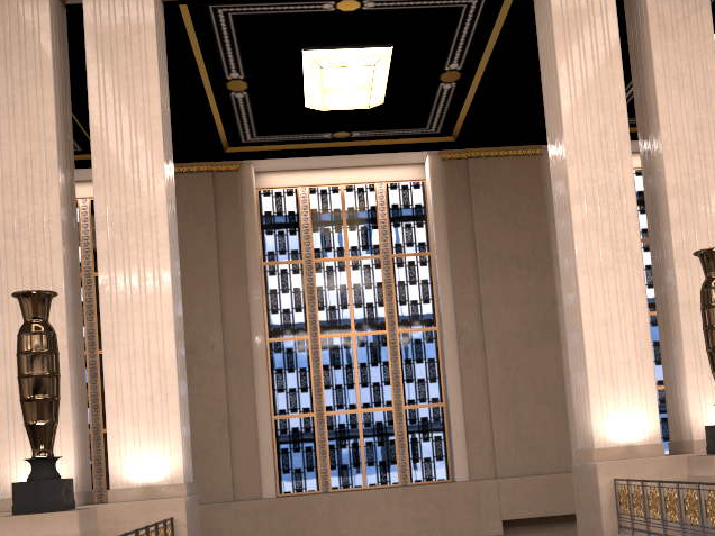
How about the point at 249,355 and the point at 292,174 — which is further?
the point at 292,174

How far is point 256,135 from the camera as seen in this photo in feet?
53.6

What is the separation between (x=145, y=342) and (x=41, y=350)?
1.55 meters

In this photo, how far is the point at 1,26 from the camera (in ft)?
33.9

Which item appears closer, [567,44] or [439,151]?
[567,44]

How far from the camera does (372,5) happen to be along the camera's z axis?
12.1 metres

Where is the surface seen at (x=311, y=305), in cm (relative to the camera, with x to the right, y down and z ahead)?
(-78, 65, 1731)

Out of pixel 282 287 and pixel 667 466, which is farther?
pixel 282 287

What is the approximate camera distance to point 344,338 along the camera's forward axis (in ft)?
56.5

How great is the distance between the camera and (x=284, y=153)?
1698 cm

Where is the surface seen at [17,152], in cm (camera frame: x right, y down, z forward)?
(-331, -111, 1008)

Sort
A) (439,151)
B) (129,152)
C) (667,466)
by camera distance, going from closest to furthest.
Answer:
(667,466)
(129,152)
(439,151)

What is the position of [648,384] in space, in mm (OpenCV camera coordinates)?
(2951, 1180, 9843)

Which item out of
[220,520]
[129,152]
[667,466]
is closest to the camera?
[667,466]

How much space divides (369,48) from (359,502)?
707 centimetres

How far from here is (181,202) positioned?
666 inches

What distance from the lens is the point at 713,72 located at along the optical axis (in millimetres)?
10526

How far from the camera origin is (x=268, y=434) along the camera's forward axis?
16.3 meters

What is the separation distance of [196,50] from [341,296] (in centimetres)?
572

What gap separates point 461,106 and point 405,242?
296 centimetres

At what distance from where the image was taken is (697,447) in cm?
971

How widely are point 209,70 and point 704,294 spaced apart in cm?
764

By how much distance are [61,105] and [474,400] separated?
870cm
